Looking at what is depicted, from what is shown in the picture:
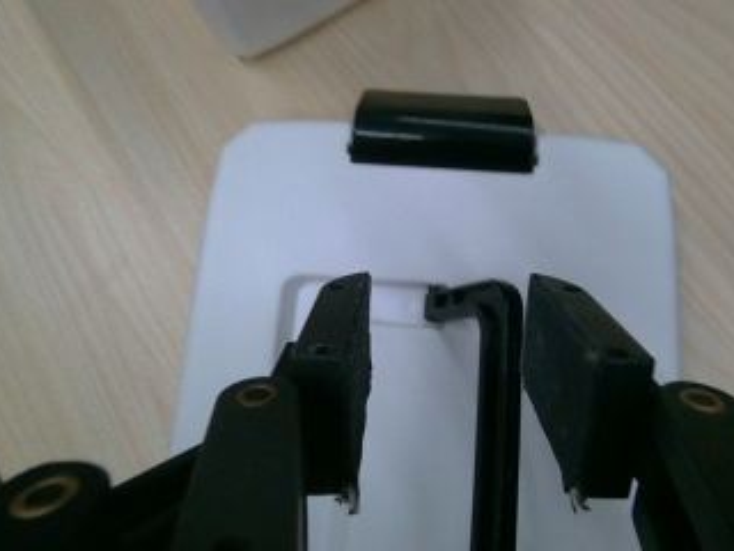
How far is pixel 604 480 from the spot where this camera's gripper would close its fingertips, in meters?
0.050

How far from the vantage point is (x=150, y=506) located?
2.53 inches

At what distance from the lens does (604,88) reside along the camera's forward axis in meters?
0.215

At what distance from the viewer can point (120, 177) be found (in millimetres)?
226

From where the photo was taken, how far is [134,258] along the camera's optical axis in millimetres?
218

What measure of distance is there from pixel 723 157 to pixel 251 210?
0.651 feet

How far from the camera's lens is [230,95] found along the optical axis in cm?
22.9

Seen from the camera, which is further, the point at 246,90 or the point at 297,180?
the point at 246,90

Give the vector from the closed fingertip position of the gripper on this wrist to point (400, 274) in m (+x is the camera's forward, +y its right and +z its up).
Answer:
(0.068, -0.004, 0.007)

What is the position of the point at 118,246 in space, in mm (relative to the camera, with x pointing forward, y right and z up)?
(219, -106, 12)

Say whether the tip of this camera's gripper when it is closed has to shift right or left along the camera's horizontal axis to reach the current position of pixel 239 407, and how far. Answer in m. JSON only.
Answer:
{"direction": "left", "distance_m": 0.033}

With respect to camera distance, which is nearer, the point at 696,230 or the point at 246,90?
the point at 696,230

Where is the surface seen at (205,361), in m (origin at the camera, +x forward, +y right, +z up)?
(0.180, -0.057, -0.031)

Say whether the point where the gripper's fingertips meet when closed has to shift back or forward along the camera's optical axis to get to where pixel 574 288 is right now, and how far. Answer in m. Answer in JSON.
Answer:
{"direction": "back", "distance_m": 0.019}

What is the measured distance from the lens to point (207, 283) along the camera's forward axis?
18.5cm

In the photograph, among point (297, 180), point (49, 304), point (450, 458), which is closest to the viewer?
point (450, 458)

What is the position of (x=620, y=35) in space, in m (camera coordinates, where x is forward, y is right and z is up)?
(0.219, 0.116, 0.109)

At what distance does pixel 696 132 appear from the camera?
0.679ft

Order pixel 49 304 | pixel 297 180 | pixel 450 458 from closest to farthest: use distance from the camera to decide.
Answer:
pixel 450 458 → pixel 297 180 → pixel 49 304

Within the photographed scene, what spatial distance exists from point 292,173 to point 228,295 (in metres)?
0.051

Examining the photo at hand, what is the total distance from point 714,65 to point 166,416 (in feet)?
0.918

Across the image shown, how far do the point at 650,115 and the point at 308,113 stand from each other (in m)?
0.151

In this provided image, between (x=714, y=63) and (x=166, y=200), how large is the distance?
25.1 cm

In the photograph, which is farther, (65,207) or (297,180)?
(65,207)

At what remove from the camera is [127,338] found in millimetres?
211

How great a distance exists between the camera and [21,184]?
0.229 meters

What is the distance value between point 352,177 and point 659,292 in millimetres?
118
